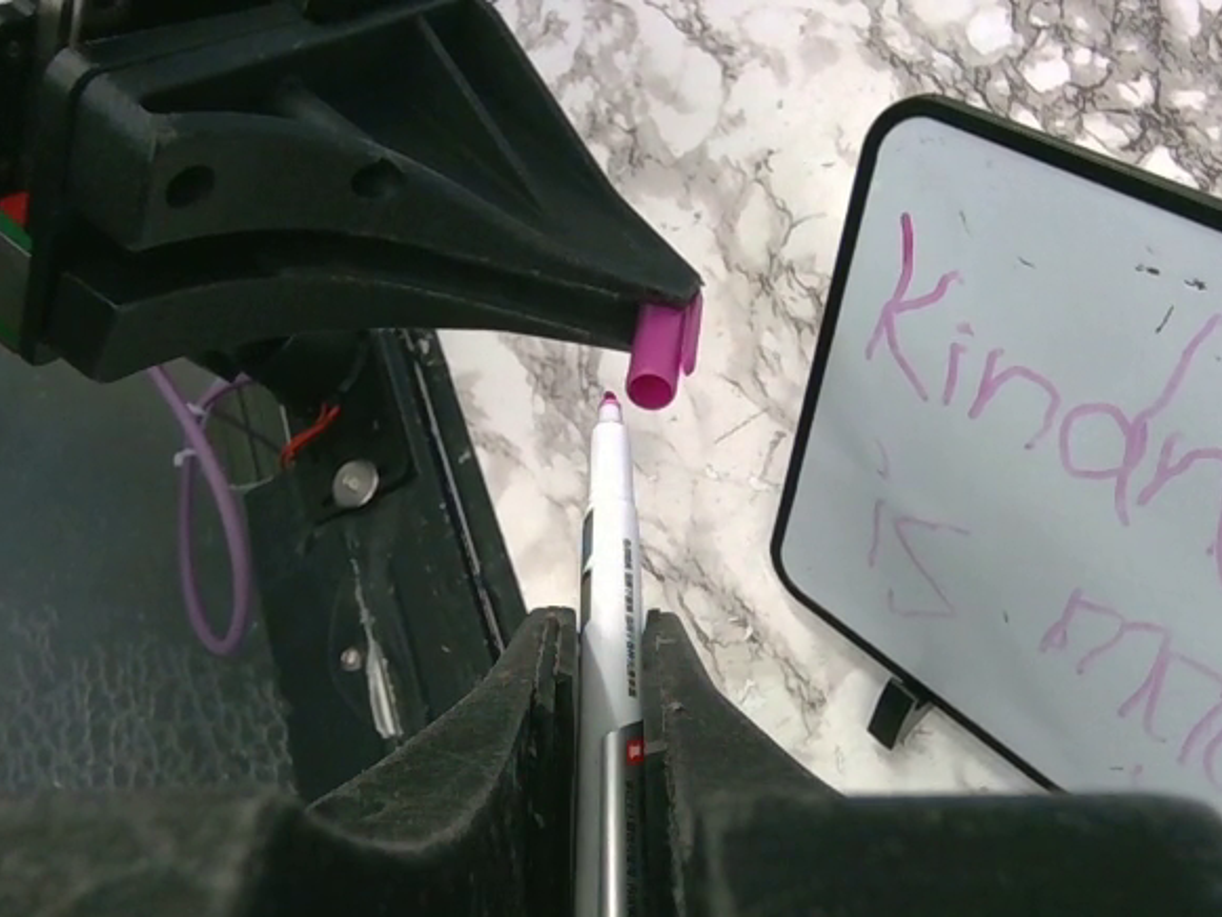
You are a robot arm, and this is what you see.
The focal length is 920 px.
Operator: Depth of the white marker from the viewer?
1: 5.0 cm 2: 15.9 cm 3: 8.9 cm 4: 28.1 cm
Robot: 2
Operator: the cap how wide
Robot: 1.5 cm
